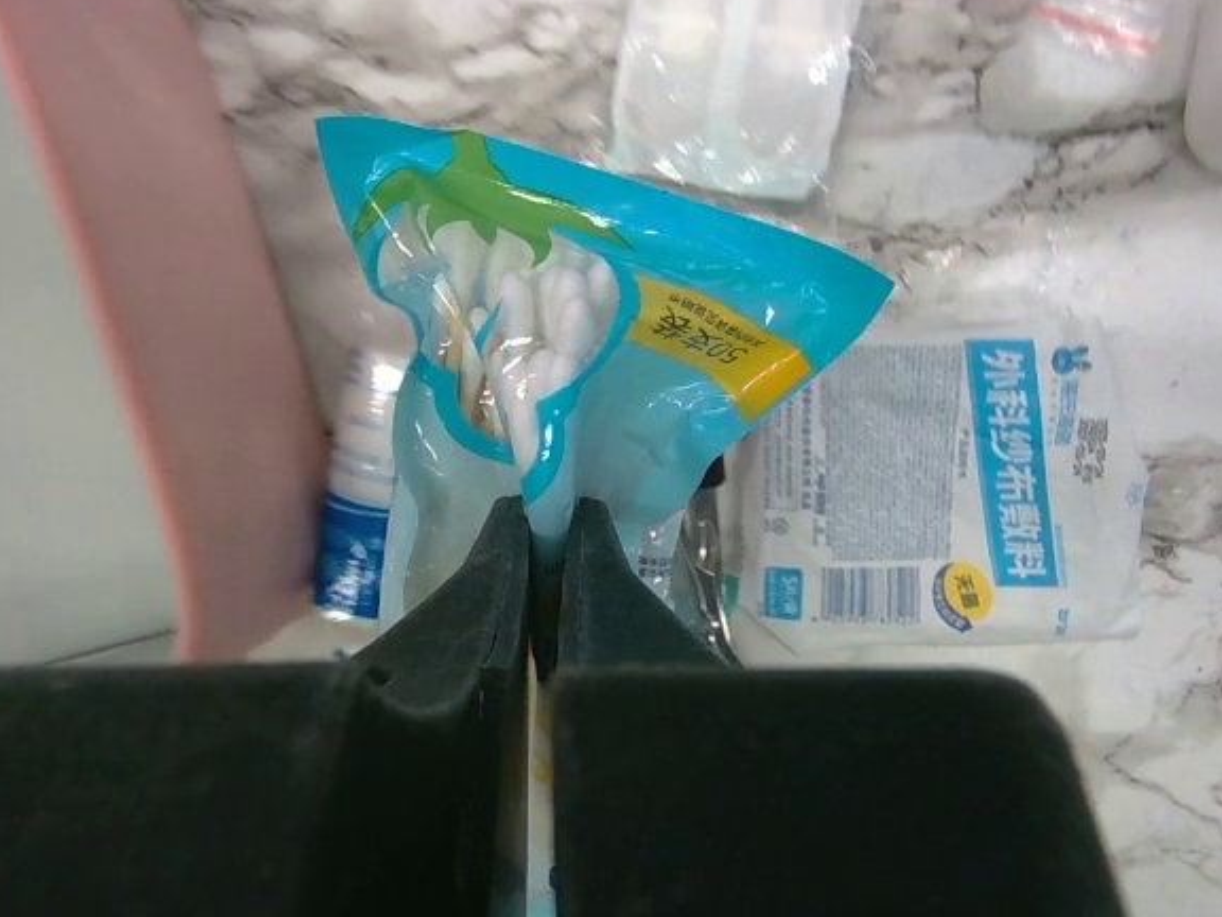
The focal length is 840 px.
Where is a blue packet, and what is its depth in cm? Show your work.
Position in the image: (614, 323)
Opposite edges: (412, 363), (883, 301)
Apparent size = sqrt((883 - 412)^2 + (363 - 301)^2) = 475 px
Actual size: about 7.7 cm
Distance from the camera = focal length * actual size / apparent size = 840 * 7.7 / 475 = 13.6 cm
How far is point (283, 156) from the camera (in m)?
0.26
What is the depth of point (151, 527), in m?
0.28
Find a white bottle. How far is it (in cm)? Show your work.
Position in the image: (355, 529)
Opposite edges: (343, 620), (375, 355)
Apparent size = sqrt((375 - 343)^2 + (620 - 355)^2) = 267 px
Actual size: about 7.7 cm
Distance from the camera = focal length * actual size / apparent size = 840 * 7.7 / 267 = 24.2 cm
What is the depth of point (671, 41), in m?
0.23
